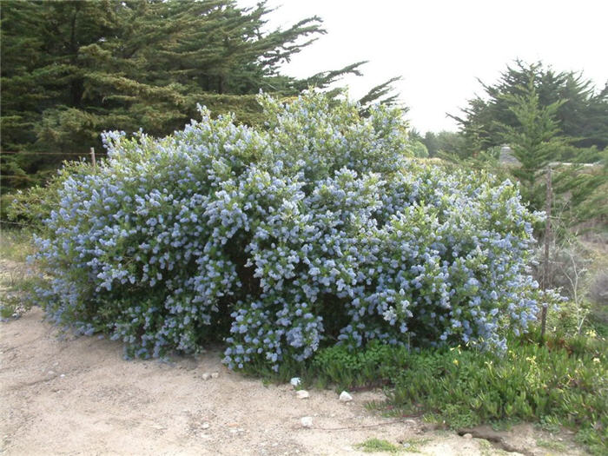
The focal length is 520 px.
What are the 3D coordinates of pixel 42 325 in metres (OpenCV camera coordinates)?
(-2.90, 1.08, 5.73)

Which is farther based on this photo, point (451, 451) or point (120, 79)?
point (120, 79)

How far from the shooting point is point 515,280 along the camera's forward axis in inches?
173

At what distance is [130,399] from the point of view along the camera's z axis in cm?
405

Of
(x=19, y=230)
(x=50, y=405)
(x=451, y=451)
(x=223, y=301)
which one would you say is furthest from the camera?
(x=19, y=230)

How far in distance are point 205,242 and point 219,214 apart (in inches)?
18.4

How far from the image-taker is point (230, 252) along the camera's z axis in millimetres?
4738

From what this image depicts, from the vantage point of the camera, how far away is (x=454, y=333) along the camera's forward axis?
14.0 feet

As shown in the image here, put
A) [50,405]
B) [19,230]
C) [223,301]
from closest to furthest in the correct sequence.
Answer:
[50,405] → [223,301] → [19,230]

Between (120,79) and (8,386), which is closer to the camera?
(8,386)

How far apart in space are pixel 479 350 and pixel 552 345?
3.52 ft

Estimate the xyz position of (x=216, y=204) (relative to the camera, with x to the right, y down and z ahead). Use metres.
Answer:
(-0.72, -0.19, 4.25)

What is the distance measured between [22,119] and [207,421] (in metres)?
11.8

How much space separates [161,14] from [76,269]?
44.5 ft

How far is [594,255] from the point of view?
9414mm

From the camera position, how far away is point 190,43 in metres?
15.1

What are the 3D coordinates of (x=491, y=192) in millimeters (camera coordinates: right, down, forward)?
(1639, -312, 4539)

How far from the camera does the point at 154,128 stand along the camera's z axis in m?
13.0

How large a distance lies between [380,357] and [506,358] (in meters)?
0.96

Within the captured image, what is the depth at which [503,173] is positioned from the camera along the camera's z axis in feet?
31.6

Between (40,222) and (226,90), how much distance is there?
30.1 feet

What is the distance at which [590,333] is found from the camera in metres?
5.50

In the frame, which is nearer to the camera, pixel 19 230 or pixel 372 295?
pixel 372 295
